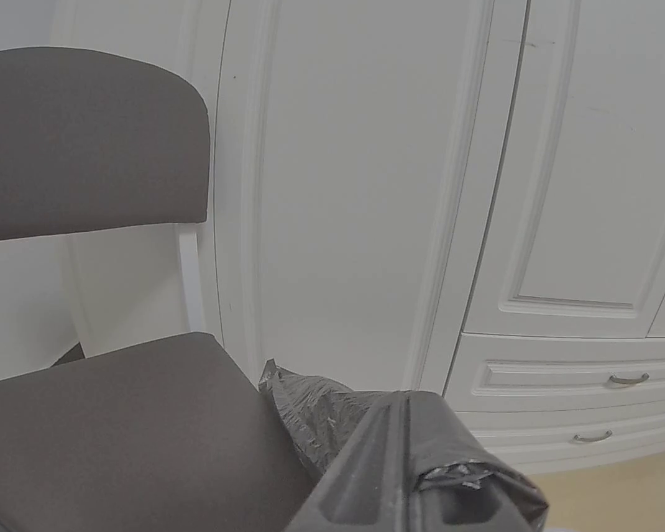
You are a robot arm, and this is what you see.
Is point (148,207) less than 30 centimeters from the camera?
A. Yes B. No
B
